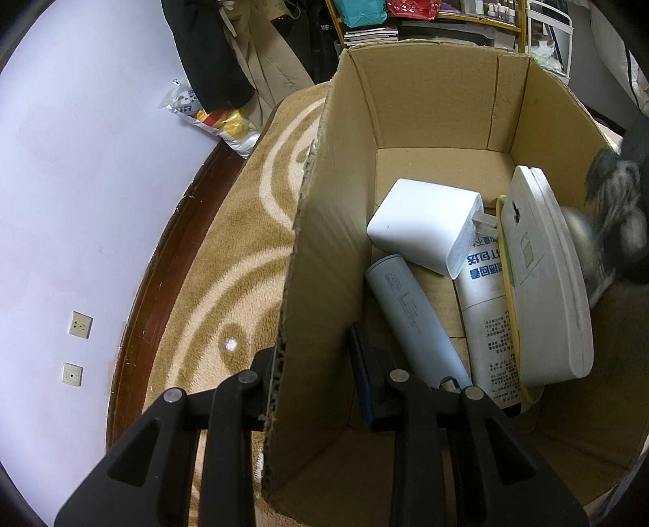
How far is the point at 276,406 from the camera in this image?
61 mm

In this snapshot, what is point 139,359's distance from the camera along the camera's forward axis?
79.7 centimetres

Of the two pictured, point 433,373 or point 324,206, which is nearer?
point 324,206

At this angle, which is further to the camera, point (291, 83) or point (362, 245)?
point (291, 83)

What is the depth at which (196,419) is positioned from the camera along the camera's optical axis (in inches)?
2.39

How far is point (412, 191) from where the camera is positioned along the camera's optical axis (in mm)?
151

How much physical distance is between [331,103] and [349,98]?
0.04 metres

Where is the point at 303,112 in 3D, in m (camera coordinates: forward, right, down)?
(0.319, -0.025, -0.223)

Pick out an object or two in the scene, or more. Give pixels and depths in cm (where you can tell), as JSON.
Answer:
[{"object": "white charger", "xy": [422, 226], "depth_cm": 13.6}, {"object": "open cardboard box", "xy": [345, 202], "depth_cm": 11.7}, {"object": "pale blue cylindrical power bank", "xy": [410, 316], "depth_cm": 12.9}, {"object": "grey-white oval case", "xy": [544, 276]}]

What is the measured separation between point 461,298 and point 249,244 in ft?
0.63

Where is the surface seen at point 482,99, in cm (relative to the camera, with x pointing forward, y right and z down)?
(13.2, 12.5, -12.9)

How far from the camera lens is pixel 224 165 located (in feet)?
3.42

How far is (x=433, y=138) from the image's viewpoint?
7.27 inches

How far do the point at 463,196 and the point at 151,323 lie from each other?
3.626 feet

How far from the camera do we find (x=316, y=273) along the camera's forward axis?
87 mm

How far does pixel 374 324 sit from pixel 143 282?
3.260 feet

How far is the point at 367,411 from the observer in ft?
0.22

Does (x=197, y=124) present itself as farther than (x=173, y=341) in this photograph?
Yes
